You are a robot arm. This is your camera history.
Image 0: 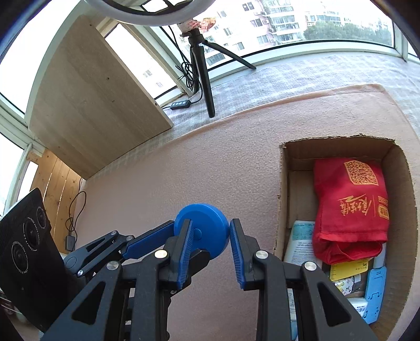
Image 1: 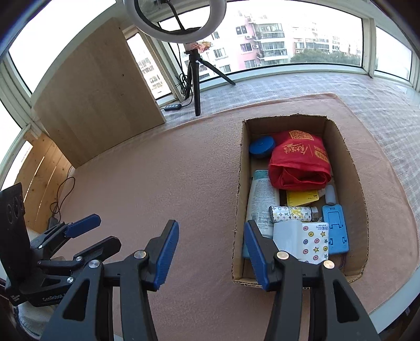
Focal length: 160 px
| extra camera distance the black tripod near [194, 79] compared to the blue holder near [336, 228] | 211mm |
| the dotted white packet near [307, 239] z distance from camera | 167mm |
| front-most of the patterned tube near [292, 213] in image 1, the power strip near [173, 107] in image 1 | the patterned tube |
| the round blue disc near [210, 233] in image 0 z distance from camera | 121mm |
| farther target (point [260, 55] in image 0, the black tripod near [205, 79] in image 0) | point [260, 55] in image 0 |
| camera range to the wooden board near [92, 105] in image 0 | 309mm |
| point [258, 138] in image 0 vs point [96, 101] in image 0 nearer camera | point [258, 138] in image 0 |
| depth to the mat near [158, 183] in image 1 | 346mm |
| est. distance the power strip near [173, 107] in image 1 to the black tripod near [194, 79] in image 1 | 147mm |
